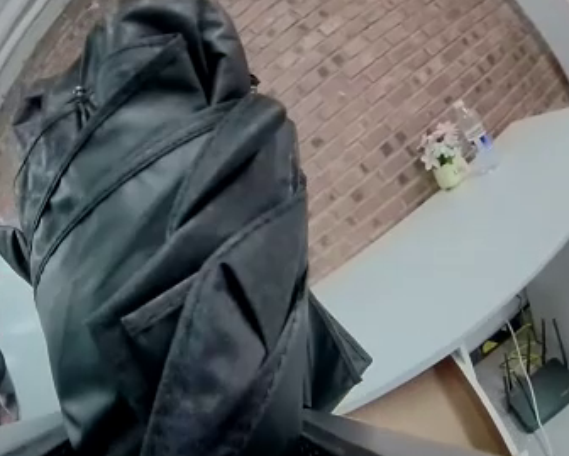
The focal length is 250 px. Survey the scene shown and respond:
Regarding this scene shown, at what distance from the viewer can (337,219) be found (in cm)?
95.0

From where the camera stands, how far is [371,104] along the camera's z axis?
0.926 metres

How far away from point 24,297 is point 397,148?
46.45 inches

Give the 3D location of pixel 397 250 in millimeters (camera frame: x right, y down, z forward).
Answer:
(340, 58, 799)

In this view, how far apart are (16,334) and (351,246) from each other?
3.442 ft

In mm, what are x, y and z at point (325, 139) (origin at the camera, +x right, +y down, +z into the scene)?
(150, -302, 926)

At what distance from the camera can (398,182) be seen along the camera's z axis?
0.951m

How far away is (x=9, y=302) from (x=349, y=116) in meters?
1.141

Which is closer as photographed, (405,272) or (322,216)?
(405,272)

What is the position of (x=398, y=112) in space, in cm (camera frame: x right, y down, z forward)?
(42.0, -40.8, 93.4)

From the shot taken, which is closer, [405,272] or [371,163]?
[405,272]

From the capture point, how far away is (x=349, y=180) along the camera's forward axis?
94.2 cm

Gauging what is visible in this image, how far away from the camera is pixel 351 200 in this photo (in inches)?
37.30

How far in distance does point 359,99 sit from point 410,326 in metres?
0.761

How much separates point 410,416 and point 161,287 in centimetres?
69.2

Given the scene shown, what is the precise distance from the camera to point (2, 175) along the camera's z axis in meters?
0.808

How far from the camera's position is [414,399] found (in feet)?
1.748

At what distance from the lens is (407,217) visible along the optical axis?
94.3 cm

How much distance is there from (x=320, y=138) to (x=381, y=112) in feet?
0.795

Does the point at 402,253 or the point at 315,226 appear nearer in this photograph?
the point at 402,253

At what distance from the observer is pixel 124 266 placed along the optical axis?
0.178 feet
